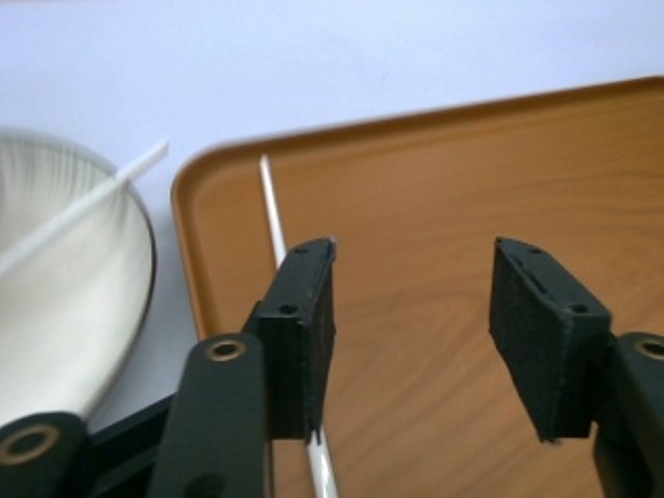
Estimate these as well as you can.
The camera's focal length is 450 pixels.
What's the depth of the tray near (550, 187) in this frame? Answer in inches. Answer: around 10 inches
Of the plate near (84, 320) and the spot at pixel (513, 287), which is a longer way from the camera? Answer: the plate near (84, 320)
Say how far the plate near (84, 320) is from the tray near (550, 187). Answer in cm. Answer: around 24 centimeters
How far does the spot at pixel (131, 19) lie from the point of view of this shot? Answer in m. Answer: around 0.35 meters
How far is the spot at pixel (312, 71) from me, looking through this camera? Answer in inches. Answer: around 12 inches
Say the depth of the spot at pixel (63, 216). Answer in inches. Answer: around 8 inches
